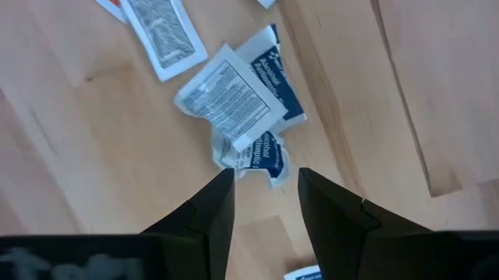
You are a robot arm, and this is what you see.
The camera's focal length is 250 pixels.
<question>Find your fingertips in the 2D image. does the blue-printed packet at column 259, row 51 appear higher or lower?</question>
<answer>higher</answer>
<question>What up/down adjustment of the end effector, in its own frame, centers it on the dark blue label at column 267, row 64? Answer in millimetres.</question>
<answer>up 46</answer>
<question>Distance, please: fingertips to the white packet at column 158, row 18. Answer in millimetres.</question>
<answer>109</answer>
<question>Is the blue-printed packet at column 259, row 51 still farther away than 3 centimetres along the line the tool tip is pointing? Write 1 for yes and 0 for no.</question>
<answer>1</answer>
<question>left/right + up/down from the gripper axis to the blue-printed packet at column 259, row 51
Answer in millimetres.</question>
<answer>left 5; up 52</answer>
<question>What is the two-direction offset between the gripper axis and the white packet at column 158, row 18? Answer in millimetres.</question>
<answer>left 60; up 70</answer>
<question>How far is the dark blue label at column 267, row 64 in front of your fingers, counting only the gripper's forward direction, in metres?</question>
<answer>0.046</answer>
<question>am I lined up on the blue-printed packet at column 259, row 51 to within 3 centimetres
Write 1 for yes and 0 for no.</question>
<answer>0</answer>
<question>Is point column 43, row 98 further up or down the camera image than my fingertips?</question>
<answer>up</answer>
